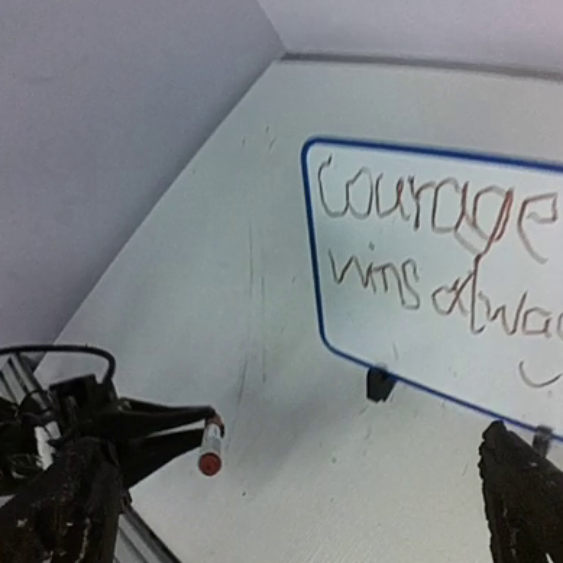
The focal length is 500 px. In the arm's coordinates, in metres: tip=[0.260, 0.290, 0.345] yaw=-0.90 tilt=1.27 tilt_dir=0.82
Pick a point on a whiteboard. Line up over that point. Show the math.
Whiteboard: at (510, 284)
Going straight down, the gripper lands at: (485, 551)
Offset right in the picture ≈ 0.064 m
Offset up in the picture ≈ 0.159 m
Picture right, in the arm's axes = (cos(yaw), sin(yaw)) = (cos(-0.90), sin(-0.90)) = (0.622, -0.783)
Picture up, in the arm's axes = (-sin(yaw), cos(yaw)) = (0.783, 0.622)
Move = offset right × picture right + offset up × picture up = 0.064 × (0.622, -0.783) + 0.159 × (0.783, 0.622) = (0.164, 0.049) m
Goal = tip + move = (0.260, 0.290) + (0.164, 0.049) = (0.424, 0.339) m
Distance to move = √(0.164² + 0.049²) = 0.171 m
Already lined up (within 0.02 m)? 0.171 ≥ 0.02, so no
